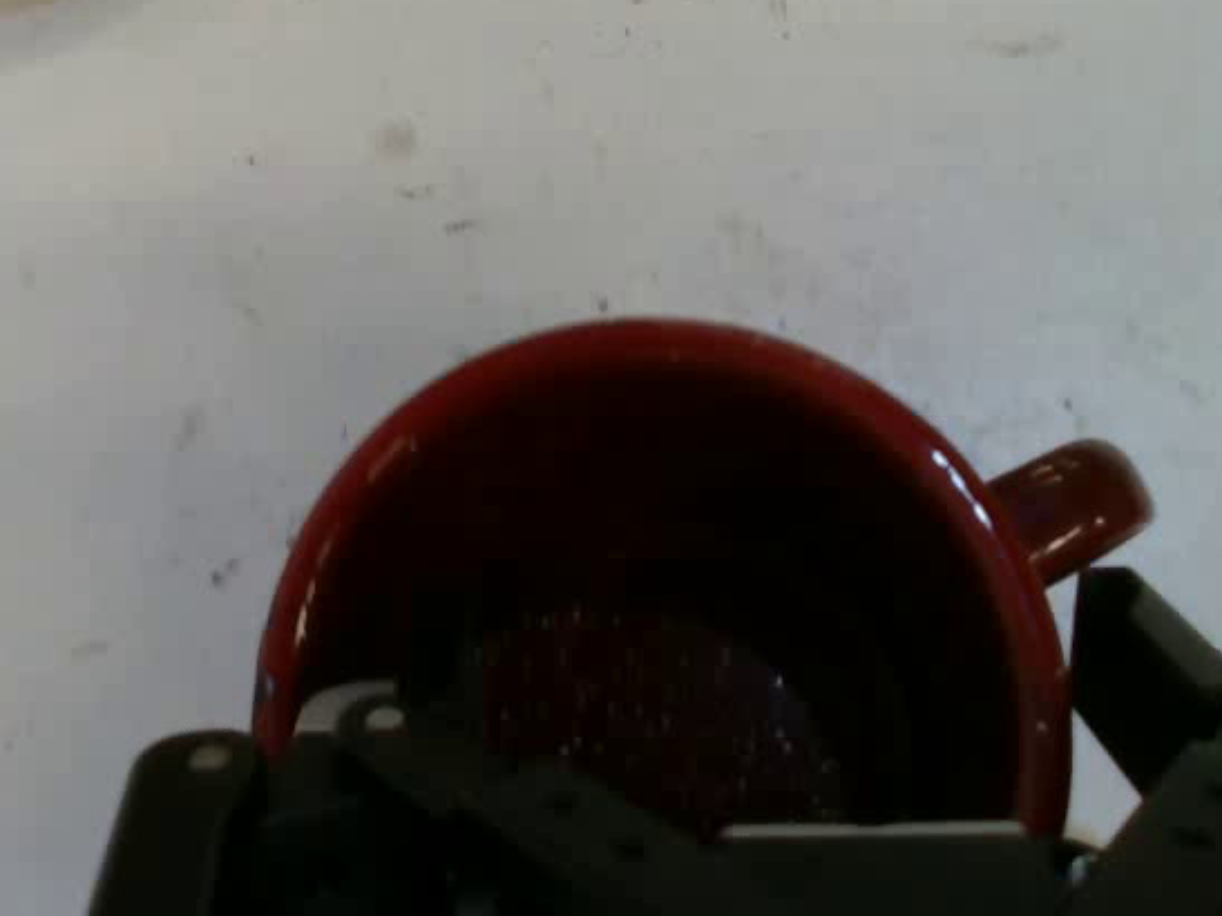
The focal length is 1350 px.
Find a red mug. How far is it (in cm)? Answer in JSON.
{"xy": [729, 586], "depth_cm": 24.3}
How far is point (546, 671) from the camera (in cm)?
25.1
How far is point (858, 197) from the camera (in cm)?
27.0
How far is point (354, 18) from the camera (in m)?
0.306
